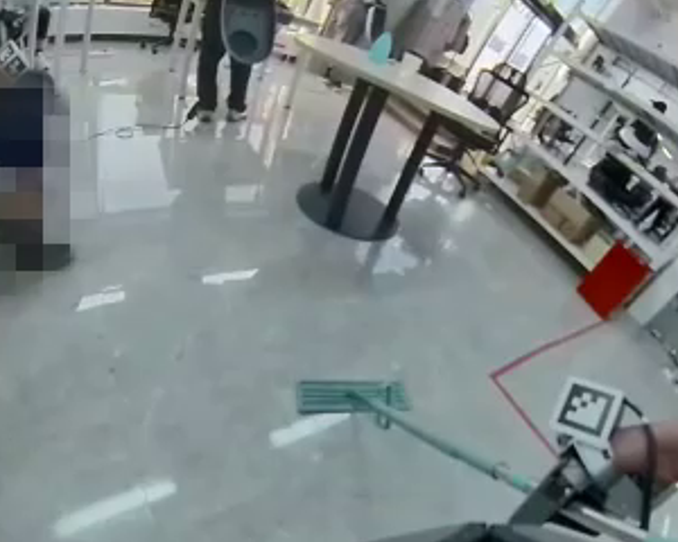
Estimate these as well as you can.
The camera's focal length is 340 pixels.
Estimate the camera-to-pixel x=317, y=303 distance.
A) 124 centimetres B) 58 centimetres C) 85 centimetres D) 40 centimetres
A)
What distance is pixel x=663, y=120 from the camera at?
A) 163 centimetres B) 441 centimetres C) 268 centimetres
A)
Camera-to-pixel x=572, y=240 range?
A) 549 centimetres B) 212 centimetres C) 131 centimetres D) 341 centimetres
B)
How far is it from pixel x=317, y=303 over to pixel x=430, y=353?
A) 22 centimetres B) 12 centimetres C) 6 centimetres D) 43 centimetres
D)
